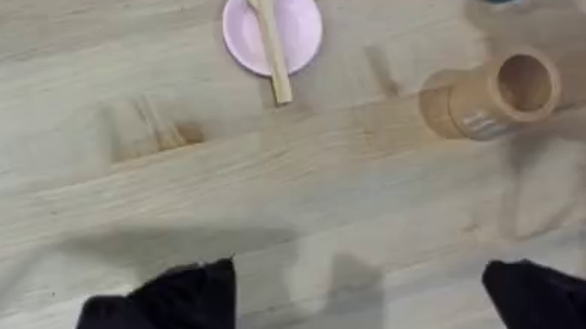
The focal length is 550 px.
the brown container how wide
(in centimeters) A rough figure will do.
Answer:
5 cm.
